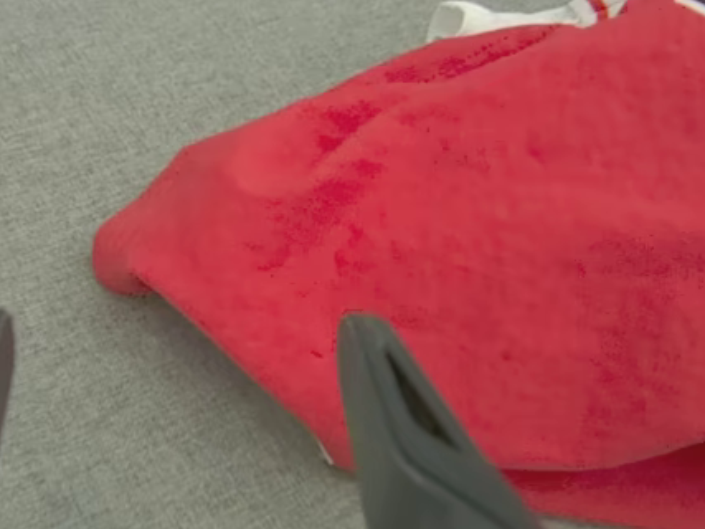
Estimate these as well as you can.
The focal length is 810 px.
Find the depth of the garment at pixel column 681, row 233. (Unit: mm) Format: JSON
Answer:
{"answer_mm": 187}
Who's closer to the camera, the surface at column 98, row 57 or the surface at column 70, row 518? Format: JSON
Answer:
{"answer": "surface at column 70, row 518"}
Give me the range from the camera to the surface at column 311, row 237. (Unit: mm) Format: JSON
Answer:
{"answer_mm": 185}
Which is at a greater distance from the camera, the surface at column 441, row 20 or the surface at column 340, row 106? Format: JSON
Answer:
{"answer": "surface at column 441, row 20"}
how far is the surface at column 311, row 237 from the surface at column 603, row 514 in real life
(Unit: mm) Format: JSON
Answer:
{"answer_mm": 98}
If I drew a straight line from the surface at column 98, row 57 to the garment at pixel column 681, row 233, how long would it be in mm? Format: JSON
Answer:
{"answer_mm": 171}
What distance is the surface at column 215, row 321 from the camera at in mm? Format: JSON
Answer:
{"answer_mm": 172}
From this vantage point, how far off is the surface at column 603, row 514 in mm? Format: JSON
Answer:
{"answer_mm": 209}
